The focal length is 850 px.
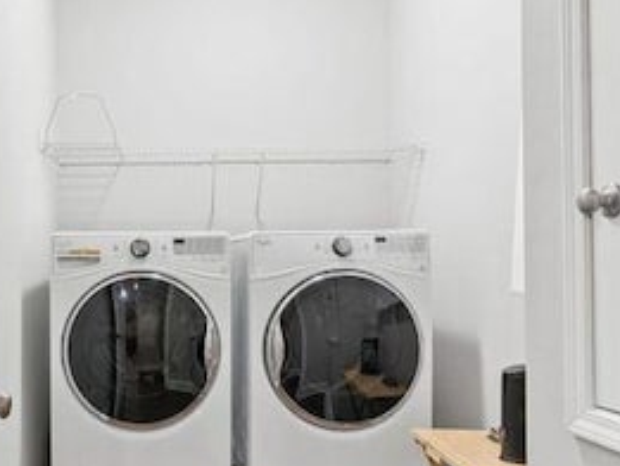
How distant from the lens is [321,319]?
10.0 ft

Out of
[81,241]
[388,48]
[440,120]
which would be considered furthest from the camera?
[388,48]

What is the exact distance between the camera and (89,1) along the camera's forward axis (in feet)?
13.0

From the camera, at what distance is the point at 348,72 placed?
4149mm

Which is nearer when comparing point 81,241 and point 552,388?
point 552,388

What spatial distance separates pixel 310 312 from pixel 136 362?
64cm

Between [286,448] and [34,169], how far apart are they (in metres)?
1.42

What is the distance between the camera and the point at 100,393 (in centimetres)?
291

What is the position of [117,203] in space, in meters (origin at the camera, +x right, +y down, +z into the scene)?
(-0.91, -0.14, 3.91)

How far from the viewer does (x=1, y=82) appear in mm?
2540

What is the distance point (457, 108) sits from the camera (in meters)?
3.35

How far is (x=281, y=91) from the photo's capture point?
13.4 feet

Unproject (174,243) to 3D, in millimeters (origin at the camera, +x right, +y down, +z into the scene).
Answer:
(-489, 39, 3000)

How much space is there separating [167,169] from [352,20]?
1.13 m

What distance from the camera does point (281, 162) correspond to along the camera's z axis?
405 centimetres

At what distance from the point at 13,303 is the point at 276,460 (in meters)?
1.08

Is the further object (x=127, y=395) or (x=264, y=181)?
(x=264, y=181)

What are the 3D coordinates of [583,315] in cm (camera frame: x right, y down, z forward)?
(47, 15, 160)

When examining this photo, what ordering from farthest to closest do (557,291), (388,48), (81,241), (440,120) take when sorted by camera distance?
(388,48)
(440,120)
(81,241)
(557,291)

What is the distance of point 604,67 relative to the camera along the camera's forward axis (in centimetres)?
157

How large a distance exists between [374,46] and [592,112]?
8.71 feet

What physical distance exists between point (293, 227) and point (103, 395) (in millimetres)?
1436

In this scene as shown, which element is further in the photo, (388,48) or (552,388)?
(388,48)
